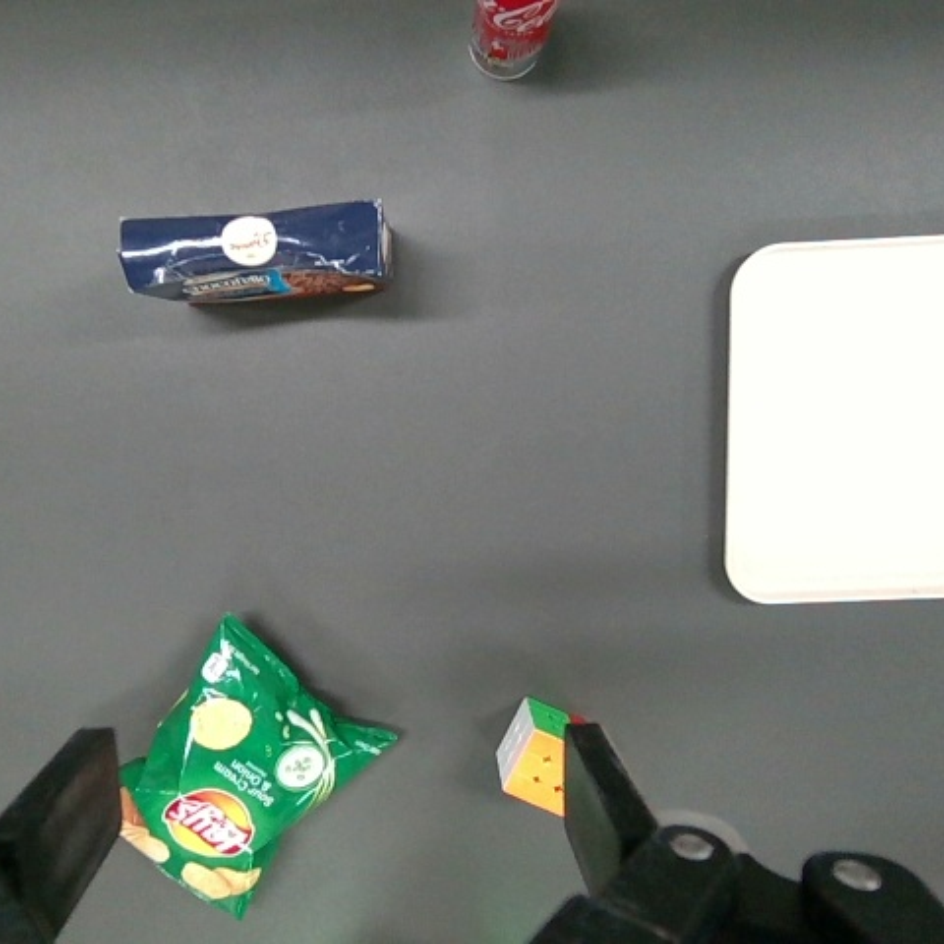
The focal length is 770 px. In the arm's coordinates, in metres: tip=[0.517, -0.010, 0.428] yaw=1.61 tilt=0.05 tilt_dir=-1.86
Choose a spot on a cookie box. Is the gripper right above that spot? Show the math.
Cookie box: at (256, 254)
Spot straight below the gripper: (398, 468)
Offset right in the image ≈ -0.075 m
Offset up in the image ≈ 0.140 m
Image right, in the arm's axes = (cos(yaw), sin(yaw)) = (cos(1.61), sin(1.61)) = (-0.039, 0.999)
Image up, in the arm's axes = (-sin(yaw), cos(yaw)) = (-0.999, -0.039)
Move = offset right × image right + offset up × image up = -0.075 × (-0.039, 0.999) + 0.140 × (-0.999, -0.039) = (-0.137, -0.080) m
New position = tip + move = (0.517, -0.010) + (-0.137, -0.080) = (0.380, -0.090) m
Distance to move = √((-0.137)² + (-0.080)²) = 0.159 m
Lined up (within 0.02 m)? 0.159 ≥ 0.02, so no
